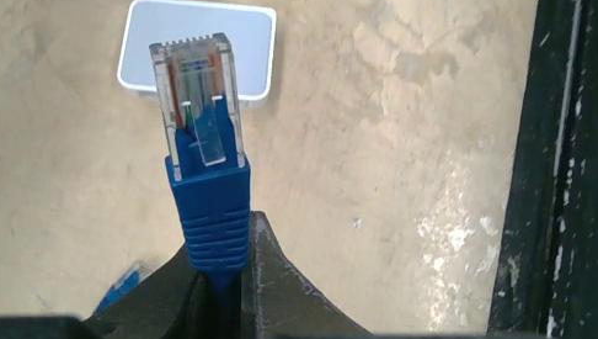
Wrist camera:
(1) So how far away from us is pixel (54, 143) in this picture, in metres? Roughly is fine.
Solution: 0.35
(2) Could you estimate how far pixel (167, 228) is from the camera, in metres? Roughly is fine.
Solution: 0.35
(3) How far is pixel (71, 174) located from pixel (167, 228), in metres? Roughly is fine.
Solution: 0.08
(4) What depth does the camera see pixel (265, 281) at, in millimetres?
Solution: 100
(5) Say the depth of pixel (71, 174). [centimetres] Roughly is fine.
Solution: 35
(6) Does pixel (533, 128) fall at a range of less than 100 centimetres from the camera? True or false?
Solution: true
